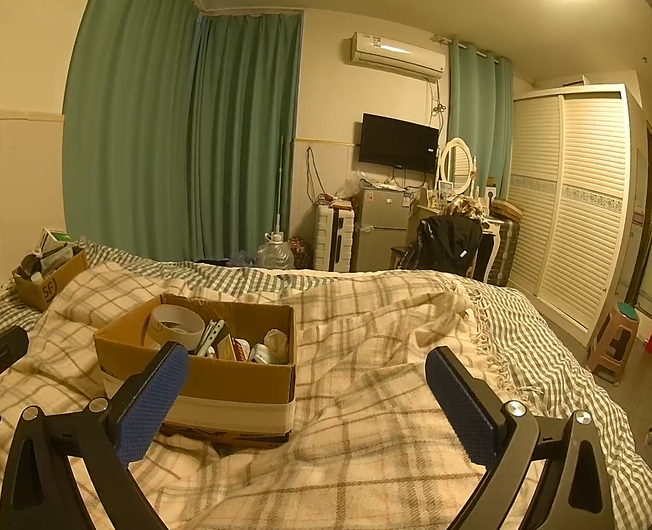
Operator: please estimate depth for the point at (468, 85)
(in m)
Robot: around 2.17 metres
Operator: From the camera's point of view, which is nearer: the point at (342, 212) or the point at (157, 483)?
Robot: the point at (157, 483)
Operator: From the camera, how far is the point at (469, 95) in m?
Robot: around 2.21 metres
